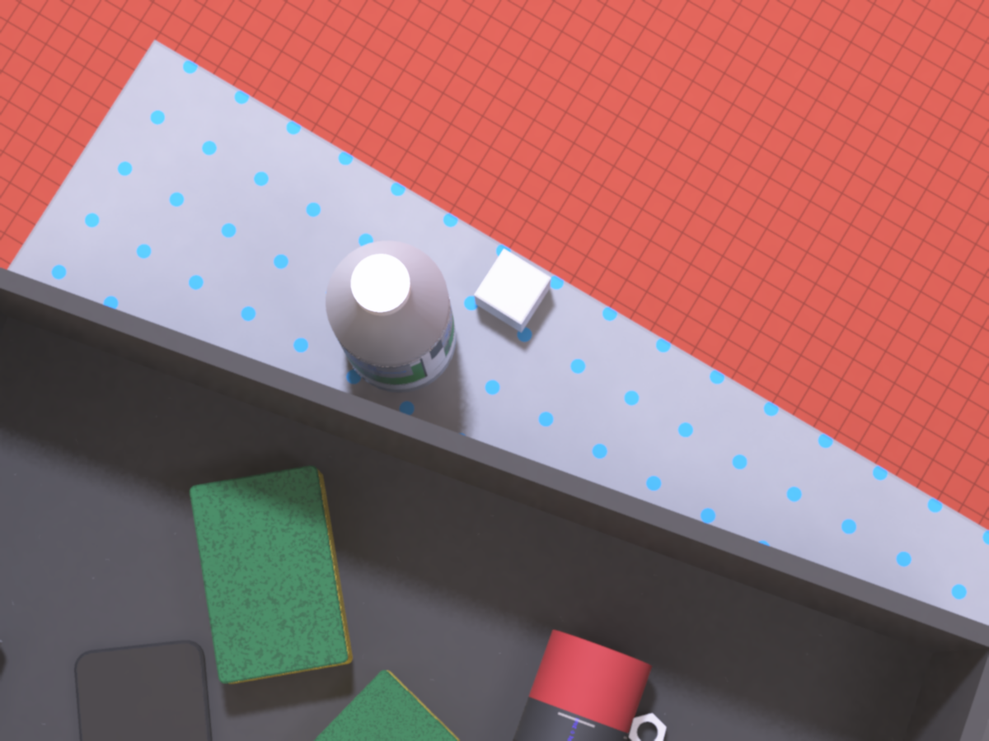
how far is the nut located at (650, 719) from point (787, 458) in real life
Answer in m.

around 0.17 m

Estimate, in the real 3D scene, the distance from the sponge located at (270, 575) to the bottle located at (392, 315). Answer in m.

around 0.19 m

Estimate depth: the block located at (512, 291). Answer in m.

around 1.31 m

Estimate the camera's range to the nut located at (650, 719). Answer in m.

around 1.29 m

Estimate the true distance between the block located at (512, 291) and point (510, 447). Answer in m.

around 0.09 m

Find the depth of point (787, 458). Answer in m.

around 1.33 m

Estimate how far from the lens point (313, 707) is. Answer in m.

around 1.31 m

